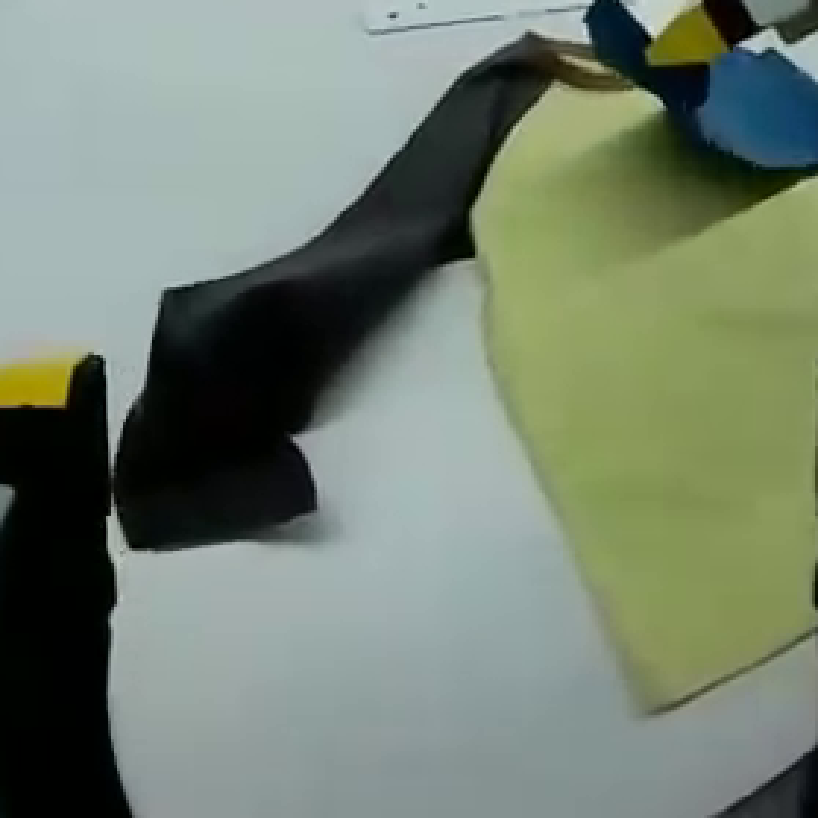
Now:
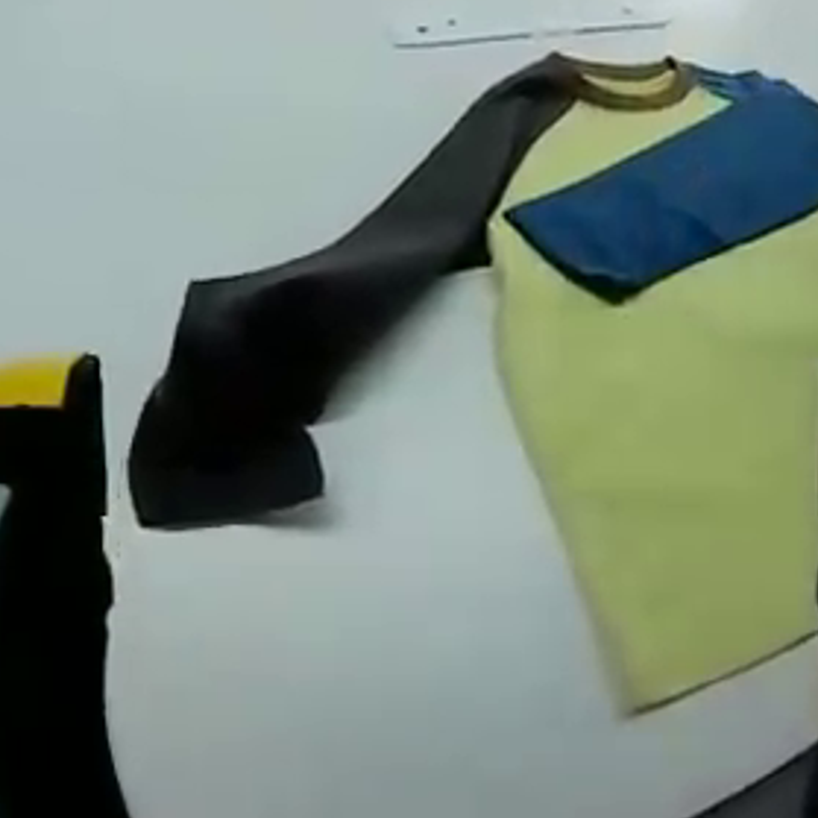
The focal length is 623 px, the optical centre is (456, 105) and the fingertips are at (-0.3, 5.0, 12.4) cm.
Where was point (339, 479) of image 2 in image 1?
[332, 491]
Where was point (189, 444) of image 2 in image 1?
[171, 463]
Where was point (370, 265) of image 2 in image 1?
[354, 260]
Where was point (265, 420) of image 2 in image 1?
[250, 433]
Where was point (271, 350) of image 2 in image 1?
[250, 359]
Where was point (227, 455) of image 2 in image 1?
[212, 472]
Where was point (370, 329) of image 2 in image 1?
[356, 330]
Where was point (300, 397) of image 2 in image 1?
[285, 406]
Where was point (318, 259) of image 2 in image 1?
[297, 259]
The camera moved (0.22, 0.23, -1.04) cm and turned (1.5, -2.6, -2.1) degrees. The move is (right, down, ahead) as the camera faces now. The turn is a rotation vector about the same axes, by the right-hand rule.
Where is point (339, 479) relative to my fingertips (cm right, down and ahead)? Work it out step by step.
Same point in image 1: (332, 491)
Lens distortion: too large to triangulate
Depth by eye ≈ 22.0 cm
Right of the camera ≈ -4.9 cm
Down from the camera ≈ 15.4 cm
From the fingertips = (right, down, depth) - fingertips = (-4.9, 15.4, 22.0) - (-0.3, 5.0, 12.4) = (-4.6, 10.4, 9.6) cm
Would the fingertips close on that exact spot? no
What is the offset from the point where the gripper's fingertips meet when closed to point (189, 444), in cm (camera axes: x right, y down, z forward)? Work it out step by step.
Same point in image 1: (171, 463)
Lens distortion: too large to triangulate
Depth by eye ≈ 21.6 cm
Right of the camera ≈ -11.3 cm
Down from the camera ≈ 14.2 cm
From the fingertips = (right, down, depth) - fingertips = (-11.3, 14.2, 21.6) - (-0.3, 5.0, 12.4) = (-11.0, 9.2, 9.2) cm
Would the fingertips close on that exact spot? no
